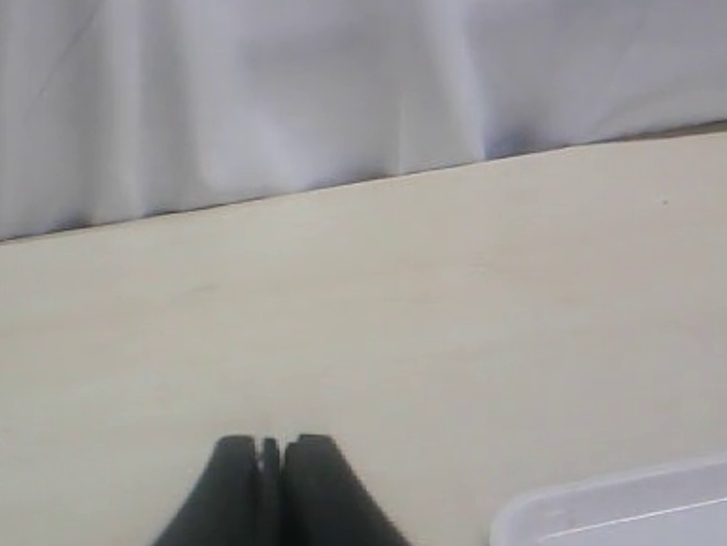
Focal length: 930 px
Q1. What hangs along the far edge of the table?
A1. A pale, draped fabric curtain.

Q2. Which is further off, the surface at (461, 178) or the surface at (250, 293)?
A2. The surface at (461, 178)

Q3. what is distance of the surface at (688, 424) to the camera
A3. 16.7 inches

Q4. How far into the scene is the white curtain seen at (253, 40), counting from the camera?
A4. 23.1 inches

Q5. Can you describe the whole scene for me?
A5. A mostly bare, light-coloured tabletop stretches in front of a pale, draped fabric. Dark gripper fingers reach in from the bottom edge, and the corner of a pale, rounded tray or lid shows at the bottom right.

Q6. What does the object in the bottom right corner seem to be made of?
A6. Pale, translucent plastic.

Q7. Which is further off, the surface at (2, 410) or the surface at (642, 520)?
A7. The surface at (2, 410)

